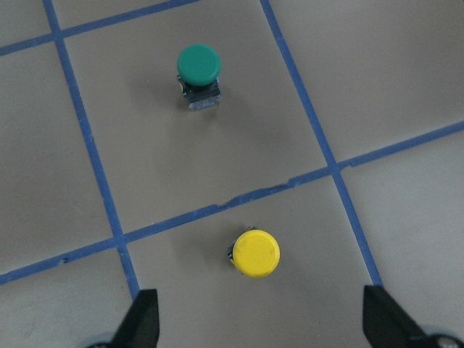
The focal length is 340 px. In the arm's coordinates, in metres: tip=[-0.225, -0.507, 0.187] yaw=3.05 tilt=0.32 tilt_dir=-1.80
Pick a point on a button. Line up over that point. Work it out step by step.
Button: pixel (256, 252)
Where the gripper would land: (238, 272)
Offset right in the image ~ 0.011 m
Offset up in the image ~ 0.020 m
Image right, in the arm's axes = (cos(yaw), sin(yaw)) = (cos(3.05), sin(3.05)) = (-0.996, 0.091)
Image up, in the arm's axes = (-sin(yaw), cos(yaw)) = (-0.091, -0.996)
Move = offset right * image right + offset up * image up = 0.011 * (-0.996, 0.091) + 0.020 * (-0.091, -0.996) = (-0.013, -0.019) m
New position = tip + move = (-0.225, -0.507) + (-0.013, -0.019) = (-0.238, -0.526) m
Distance to move = sqrt((-0.013)**2 + (-0.019)**2) = 0.023 m
Lined up already (within 0.02 m)? 0.023 >= 0.02, so no
